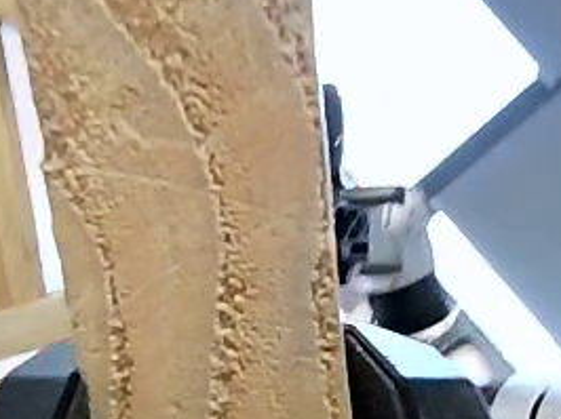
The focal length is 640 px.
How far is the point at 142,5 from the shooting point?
69 millimetres

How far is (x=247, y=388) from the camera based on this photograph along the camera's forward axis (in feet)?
0.221

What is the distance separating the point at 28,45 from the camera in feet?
0.223

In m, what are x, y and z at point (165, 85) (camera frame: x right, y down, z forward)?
(-0.012, -0.013, 0.069)

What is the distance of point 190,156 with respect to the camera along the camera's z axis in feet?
0.225

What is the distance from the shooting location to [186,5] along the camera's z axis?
2.72 inches

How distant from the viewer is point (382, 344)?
80mm

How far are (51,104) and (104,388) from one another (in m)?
0.031

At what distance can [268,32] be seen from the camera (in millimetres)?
70

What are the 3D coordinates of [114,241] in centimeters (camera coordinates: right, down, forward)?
(-1.8, 0.3, 6.8)

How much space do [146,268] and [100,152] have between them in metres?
0.013

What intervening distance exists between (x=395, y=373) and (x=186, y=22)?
45 millimetres

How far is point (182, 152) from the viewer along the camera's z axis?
6.8 cm

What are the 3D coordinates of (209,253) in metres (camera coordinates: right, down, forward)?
(-0.008, 0.005, 0.068)

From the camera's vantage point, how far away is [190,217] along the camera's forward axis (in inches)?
2.69
